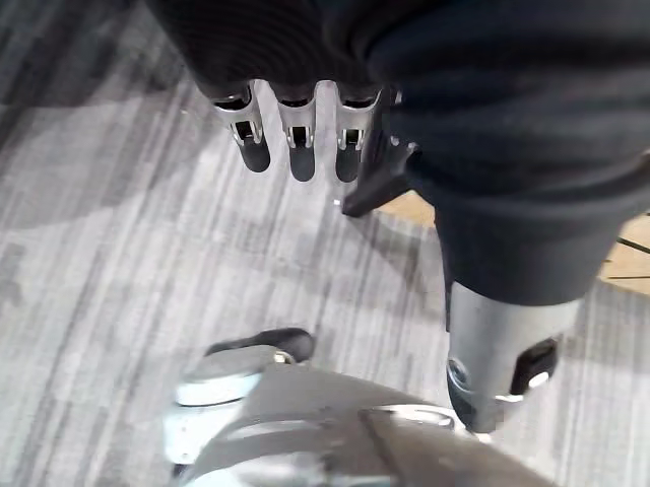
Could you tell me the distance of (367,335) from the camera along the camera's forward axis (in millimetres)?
607

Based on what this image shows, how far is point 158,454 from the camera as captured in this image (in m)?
0.515

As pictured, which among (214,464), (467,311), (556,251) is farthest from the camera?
(214,464)

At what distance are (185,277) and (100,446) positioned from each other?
303mm

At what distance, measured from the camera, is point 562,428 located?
71.4 cm

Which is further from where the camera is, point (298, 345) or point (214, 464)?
point (298, 345)

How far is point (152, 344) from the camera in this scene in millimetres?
527

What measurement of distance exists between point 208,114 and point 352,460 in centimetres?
63.7

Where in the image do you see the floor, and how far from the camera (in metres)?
(103, 255), 0.537 metres

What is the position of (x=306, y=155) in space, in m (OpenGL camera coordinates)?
(-0.016, 0.056, -0.176)

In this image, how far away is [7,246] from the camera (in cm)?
50.7

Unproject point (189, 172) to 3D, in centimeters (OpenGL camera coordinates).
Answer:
(-27.3, 15.1, -58.2)

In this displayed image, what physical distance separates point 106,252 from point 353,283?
1.474 feet

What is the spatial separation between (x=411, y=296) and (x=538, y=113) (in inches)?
24.25

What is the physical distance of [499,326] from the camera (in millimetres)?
83

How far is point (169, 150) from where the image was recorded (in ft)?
1.906

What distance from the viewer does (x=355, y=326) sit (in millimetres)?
604

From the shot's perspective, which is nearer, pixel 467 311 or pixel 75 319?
pixel 467 311
